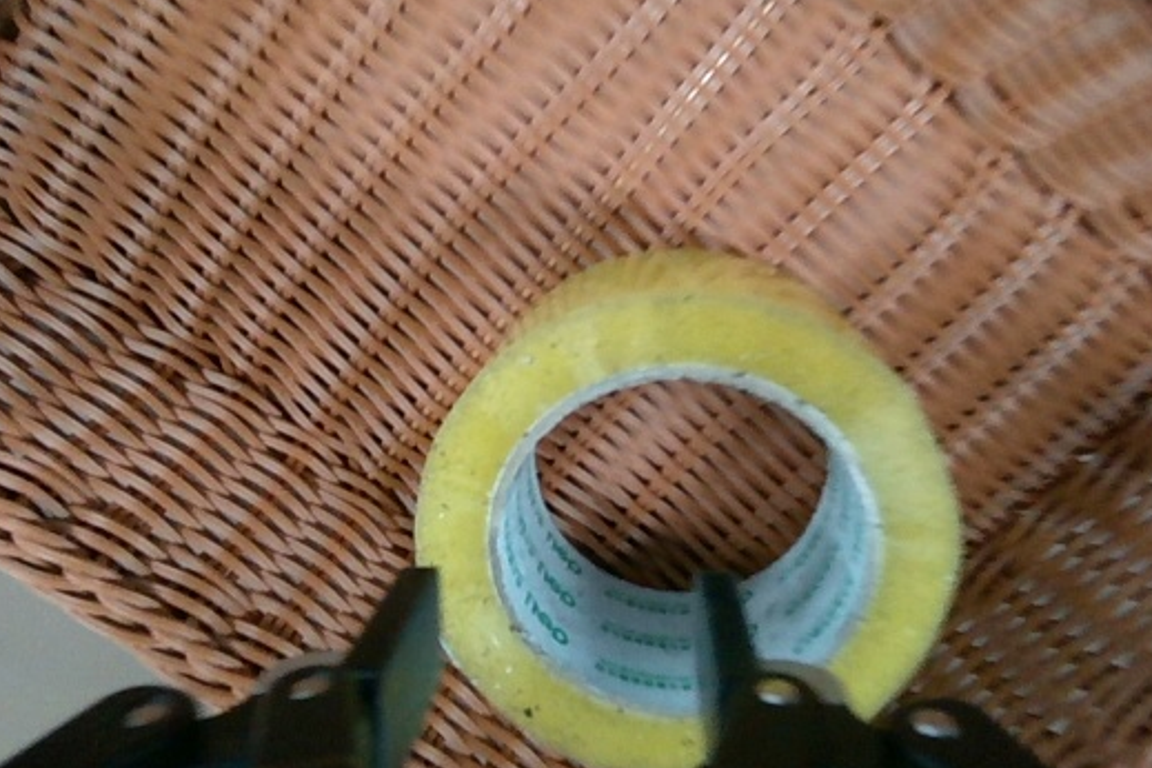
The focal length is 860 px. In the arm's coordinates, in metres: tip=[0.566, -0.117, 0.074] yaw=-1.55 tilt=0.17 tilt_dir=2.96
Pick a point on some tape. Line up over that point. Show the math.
Tape: pixel (678, 300)
Where the gripper would land: (590, 481)
Error right in the picture ≈ 0.022 m
Error up in the picture ≈ 0.063 m
Picture right, in the arm's axes = (cos(yaw), sin(yaw)) = (cos(-1.55), sin(-1.55)) = (0.021, -1.000)
Picture up, in the arm's axes = (-sin(yaw), cos(yaw)) = (1.000, 0.021)
Move = error right × picture right + error up × picture up = 0.022 × (0.021, -1.000) + 0.063 × (1.000, 0.021) = (0.063, -0.021) m
Goal = tip + move = (0.566, -0.117) + (0.063, -0.021) = (0.629, -0.138) m
Length of the move = √(0.063² + (-0.021)²) = 0.066 m
Already lined up (within 0.02 m)? 0.066 ≥ 0.02, so no
